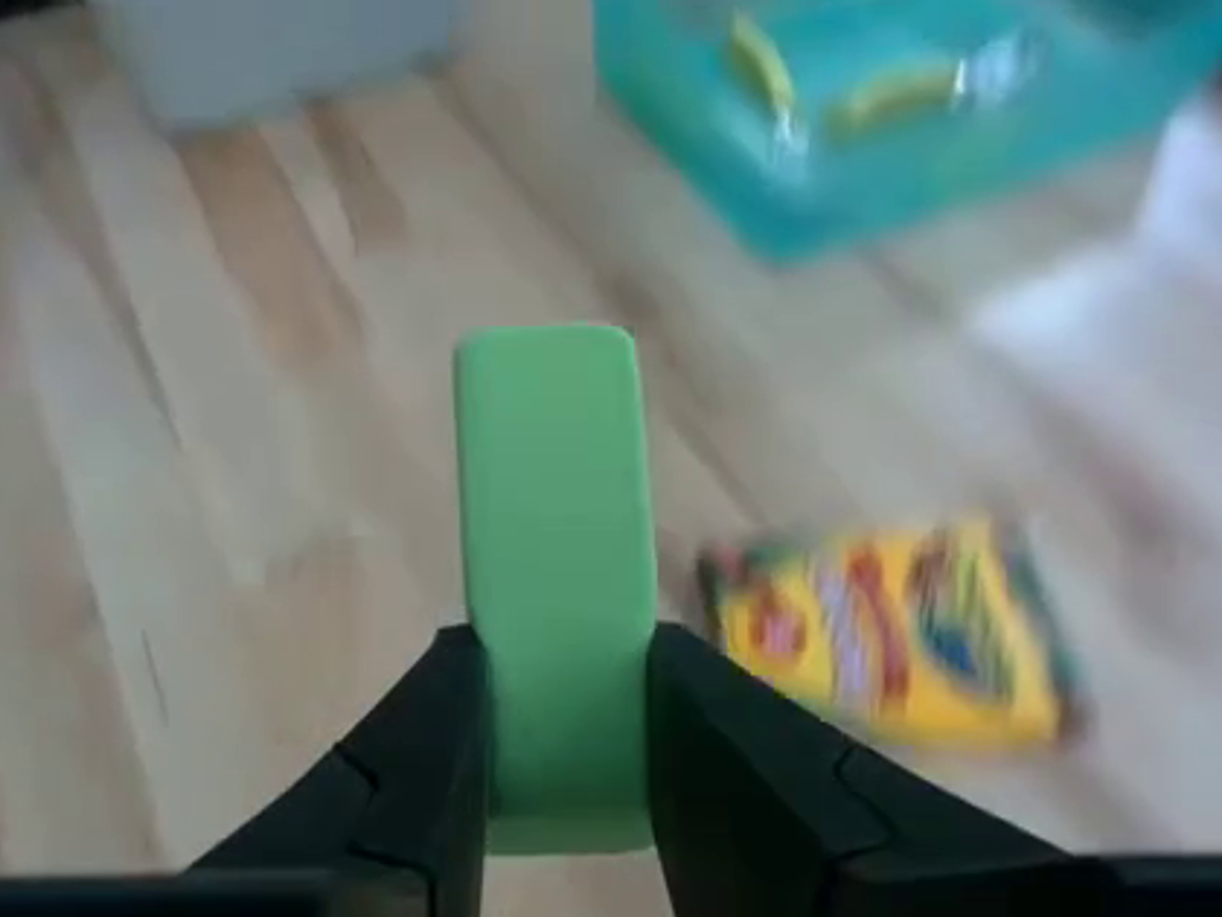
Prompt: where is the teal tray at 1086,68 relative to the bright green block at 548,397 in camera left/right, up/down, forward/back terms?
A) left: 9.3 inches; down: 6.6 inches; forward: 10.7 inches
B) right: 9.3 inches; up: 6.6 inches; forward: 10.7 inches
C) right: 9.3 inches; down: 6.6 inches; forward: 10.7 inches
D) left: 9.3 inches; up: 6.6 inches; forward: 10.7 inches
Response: B) right: 9.3 inches; up: 6.6 inches; forward: 10.7 inches

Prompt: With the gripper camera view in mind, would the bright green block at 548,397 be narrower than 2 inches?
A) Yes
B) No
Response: A) Yes

